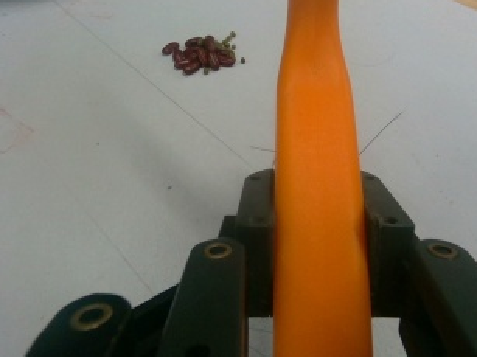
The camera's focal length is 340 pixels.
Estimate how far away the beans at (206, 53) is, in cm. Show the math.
Real size ≈ 5.1 cm
Edges: (172, 59), (234, 50)
Size in the image = √((234 - 172)² + (59 - 50)²) = 63 px
Distance = focal length · real size / size in the image = 340 · 5.1 / 63 = 27.5 cm
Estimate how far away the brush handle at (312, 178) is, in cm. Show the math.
Real size ≈ 2.3 cm
Edges: (274, 178), (361, 178)
Size in the image = 361 - 274 = 87 px
Distance = focal length · real size / size in the image = 340 · 2.3 / 87 = 9.0 cm
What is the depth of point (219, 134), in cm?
23.6
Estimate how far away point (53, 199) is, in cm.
20.2
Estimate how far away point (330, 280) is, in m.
0.076
